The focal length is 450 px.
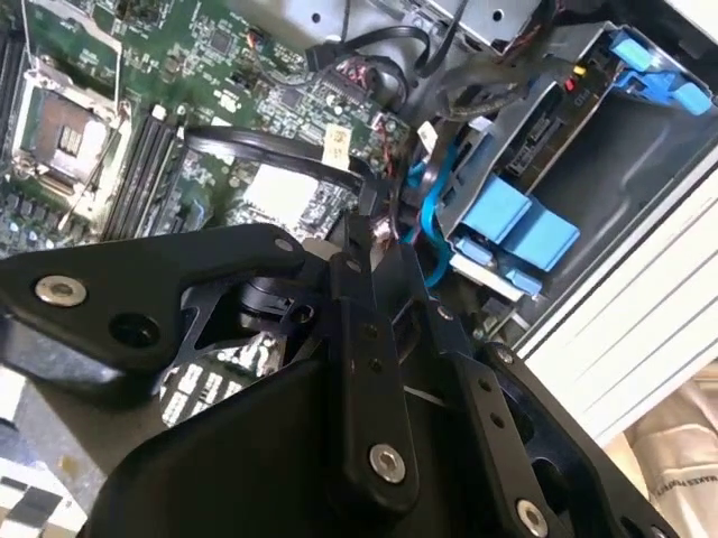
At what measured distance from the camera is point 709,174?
0.612 ft

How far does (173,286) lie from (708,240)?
1.477 ft

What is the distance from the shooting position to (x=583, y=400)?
46.5cm

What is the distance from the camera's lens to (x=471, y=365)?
0.306ft

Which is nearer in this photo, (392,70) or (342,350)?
(342,350)

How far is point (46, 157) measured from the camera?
13.22 inches

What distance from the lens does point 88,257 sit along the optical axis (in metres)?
0.075

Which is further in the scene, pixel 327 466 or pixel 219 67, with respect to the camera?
pixel 219 67

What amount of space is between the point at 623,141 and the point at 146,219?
32.8 cm

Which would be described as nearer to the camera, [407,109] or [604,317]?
[407,109]

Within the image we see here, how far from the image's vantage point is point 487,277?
226 millimetres

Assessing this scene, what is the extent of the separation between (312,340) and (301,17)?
11.02 inches

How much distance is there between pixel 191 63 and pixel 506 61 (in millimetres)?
211

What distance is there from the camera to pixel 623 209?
220 millimetres

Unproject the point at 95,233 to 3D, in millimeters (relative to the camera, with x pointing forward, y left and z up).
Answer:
(364, 216, 28)

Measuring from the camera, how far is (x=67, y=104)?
0.317 m

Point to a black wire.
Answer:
(270, 145)

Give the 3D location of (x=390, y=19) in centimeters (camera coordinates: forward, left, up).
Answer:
(30.0, -2.3, 16.9)
